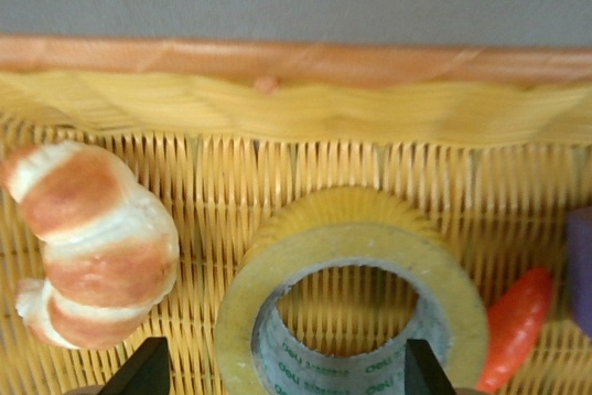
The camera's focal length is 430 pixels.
Measured in 3D, the distance from the tape at pixel [354, 245] to the croissant at pixel [96, 238] is 10 cm.
The depth of the tape is 16 cm.
Looking through the camera, the croissant is about 17 cm away.
The estimate for the length of the croissant is 9 cm.
